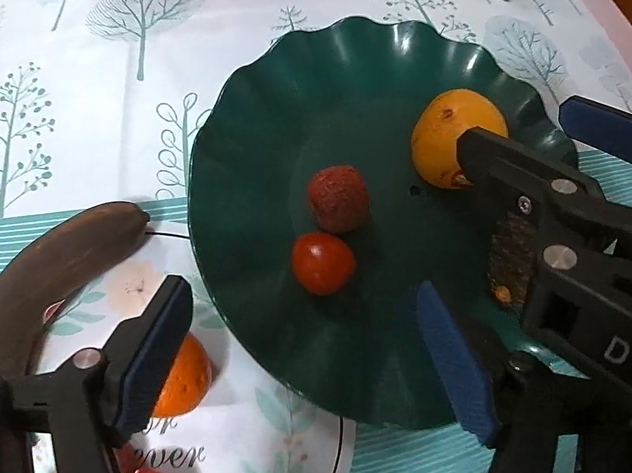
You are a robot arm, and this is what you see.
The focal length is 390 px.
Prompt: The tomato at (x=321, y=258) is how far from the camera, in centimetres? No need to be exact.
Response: Approximately 17 cm

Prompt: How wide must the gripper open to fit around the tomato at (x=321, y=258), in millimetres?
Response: Approximately 30 mm

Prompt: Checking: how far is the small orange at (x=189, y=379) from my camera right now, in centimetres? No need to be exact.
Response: Approximately 14 cm

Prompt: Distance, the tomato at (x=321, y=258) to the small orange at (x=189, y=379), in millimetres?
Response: Approximately 79 mm

